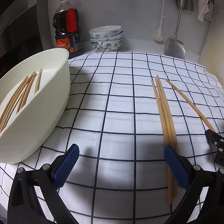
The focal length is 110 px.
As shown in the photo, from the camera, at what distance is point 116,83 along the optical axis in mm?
221

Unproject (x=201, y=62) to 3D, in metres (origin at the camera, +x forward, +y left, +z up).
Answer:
(0.339, -0.435, 0.255)

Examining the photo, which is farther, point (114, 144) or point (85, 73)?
point (85, 73)

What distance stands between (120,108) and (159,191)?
0.464 feet

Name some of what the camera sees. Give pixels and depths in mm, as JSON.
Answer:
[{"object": "basin", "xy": [41, 112], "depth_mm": 102}, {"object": "cloth", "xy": [118, 103], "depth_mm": 185}]

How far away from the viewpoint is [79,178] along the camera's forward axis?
0.108m

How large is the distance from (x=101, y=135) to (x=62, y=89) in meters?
0.088

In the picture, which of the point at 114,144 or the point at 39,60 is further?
the point at 39,60

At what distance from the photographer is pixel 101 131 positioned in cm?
15.1

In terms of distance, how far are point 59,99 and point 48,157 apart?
0.281 feet

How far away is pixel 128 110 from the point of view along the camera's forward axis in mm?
175

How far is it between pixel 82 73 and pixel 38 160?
22.3 centimetres

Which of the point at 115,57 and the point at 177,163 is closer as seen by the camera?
the point at 177,163

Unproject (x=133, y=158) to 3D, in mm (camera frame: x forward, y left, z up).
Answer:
(124, -27, -60)

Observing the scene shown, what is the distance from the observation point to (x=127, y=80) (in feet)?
0.747

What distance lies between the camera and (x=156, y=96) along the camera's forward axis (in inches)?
7.50

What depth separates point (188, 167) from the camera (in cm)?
5.8

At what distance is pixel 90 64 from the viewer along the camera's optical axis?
281 mm
